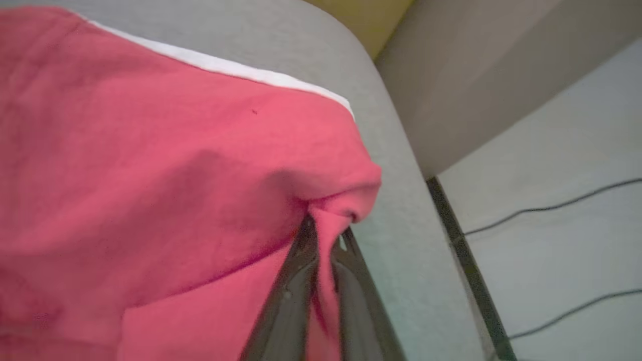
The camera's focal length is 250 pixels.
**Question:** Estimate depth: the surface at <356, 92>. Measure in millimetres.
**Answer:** 275mm

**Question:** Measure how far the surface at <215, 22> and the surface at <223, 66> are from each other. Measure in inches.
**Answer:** 2.7in

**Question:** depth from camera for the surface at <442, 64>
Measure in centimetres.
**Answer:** 40.1cm

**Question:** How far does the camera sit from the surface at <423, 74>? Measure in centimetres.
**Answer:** 43.4cm

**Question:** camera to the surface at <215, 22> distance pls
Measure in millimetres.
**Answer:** 218mm

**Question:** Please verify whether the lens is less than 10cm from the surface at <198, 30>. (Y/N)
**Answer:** N

